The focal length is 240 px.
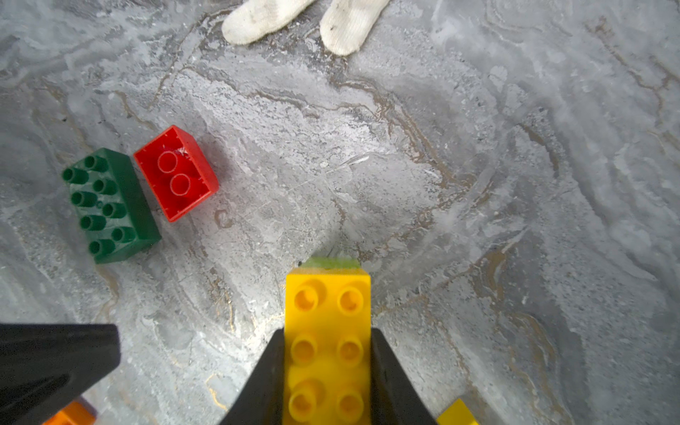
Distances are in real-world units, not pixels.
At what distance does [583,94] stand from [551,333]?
147mm

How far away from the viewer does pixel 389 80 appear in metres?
0.165

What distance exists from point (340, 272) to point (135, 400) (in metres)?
0.172

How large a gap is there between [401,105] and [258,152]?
0.103 metres

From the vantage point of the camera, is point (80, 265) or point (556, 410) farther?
point (80, 265)

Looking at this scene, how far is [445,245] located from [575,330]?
0.297 feet

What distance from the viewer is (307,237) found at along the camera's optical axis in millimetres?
159

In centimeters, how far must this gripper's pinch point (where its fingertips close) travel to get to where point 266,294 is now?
7.5

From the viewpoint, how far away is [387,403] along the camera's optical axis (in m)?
0.066

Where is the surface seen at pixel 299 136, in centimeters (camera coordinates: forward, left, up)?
(16.4, 2.1, 4.6)

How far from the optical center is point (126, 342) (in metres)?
0.159

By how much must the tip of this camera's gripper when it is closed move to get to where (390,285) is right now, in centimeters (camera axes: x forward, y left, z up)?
(5.8, -3.9, 0.4)

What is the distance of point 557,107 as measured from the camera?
158 millimetres

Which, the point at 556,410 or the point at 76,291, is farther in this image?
the point at 76,291

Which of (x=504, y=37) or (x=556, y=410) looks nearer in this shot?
(x=556, y=410)

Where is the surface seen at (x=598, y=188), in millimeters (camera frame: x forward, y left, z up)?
(153, -173, 11)

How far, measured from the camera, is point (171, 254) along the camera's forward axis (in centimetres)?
16.2

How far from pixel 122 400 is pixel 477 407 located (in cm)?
22.7

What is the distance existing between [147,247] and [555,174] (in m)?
0.277

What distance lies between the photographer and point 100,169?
15.0cm

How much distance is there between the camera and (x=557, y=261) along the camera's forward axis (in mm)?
150

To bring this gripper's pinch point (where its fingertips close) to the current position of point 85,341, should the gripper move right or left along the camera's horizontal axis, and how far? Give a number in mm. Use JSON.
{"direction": "left", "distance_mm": 102}

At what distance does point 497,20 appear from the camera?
0.165 m

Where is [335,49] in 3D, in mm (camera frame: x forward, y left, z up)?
(162, -4, 101)

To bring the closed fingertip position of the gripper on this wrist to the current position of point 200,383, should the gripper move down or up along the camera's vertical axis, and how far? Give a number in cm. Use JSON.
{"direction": "down", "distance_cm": 5.6}
